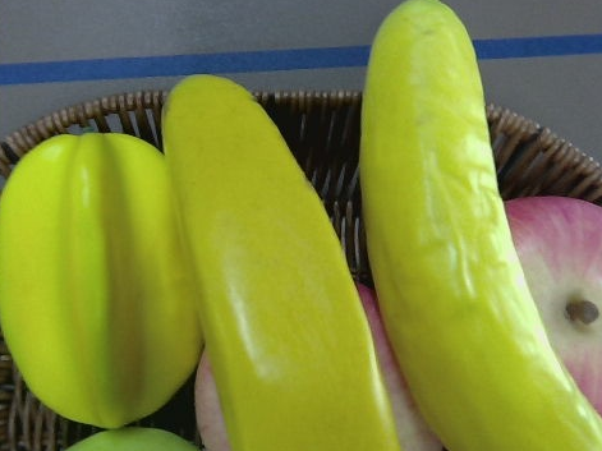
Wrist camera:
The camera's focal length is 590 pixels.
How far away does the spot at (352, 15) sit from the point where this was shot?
28.7 centimeters
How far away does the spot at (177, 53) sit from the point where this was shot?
27.6 centimeters
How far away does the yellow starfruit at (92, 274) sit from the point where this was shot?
18.1 centimeters
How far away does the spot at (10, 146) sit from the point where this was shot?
21.8 centimeters
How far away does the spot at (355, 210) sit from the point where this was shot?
26.4 centimeters
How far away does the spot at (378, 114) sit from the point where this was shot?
19.0 centimeters
